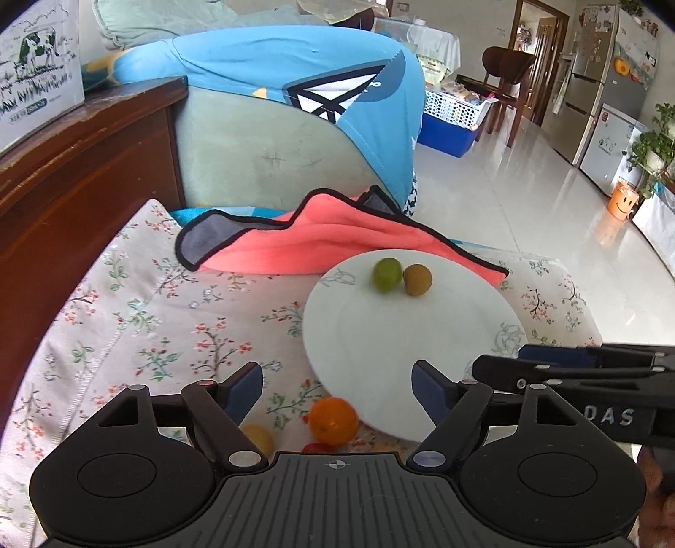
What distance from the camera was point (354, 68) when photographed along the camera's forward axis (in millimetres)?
273

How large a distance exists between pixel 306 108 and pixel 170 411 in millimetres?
332

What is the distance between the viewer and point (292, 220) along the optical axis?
34.6 centimetres

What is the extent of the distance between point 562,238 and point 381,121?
1.256 meters

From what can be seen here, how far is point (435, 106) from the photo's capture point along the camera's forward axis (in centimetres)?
143.0

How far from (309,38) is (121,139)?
0.225 meters

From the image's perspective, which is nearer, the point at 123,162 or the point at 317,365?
the point at 317,365

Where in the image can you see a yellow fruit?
[260, 439]

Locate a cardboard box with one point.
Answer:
[38, 63]

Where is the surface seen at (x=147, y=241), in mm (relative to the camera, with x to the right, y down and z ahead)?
(-208, -54, 294)

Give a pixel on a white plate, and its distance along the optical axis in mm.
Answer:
(380, 337), 260 mm

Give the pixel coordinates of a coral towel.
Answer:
[338, 240]

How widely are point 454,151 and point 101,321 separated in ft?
5.841

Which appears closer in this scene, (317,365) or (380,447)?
(380,447)

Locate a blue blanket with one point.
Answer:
(295, 80)

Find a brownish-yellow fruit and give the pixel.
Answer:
(418, 279)

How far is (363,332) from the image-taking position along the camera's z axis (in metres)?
0.262

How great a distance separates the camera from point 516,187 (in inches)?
56.19

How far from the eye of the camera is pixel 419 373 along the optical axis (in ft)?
0.422

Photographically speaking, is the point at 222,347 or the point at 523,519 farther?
the point at 222,347

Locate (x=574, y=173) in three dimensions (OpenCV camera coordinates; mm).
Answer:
(2044, -1024, 2011)

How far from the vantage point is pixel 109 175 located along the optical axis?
0.793ft

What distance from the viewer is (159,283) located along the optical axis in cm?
28.7
